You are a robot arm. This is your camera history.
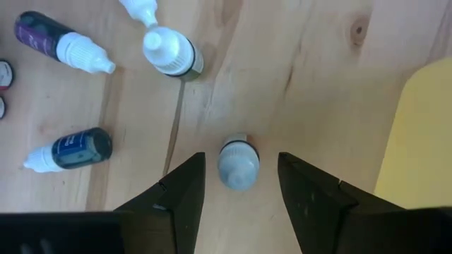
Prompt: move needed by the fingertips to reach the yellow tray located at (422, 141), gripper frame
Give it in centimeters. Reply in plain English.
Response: I'd say 9.2cm right, 0.7cm up and 1.1cm forward.

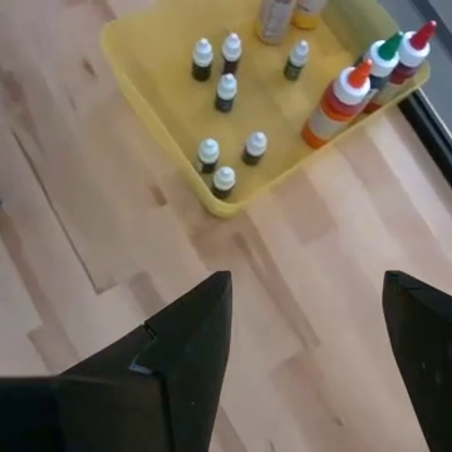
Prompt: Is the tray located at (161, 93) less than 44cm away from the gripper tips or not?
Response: Yes.

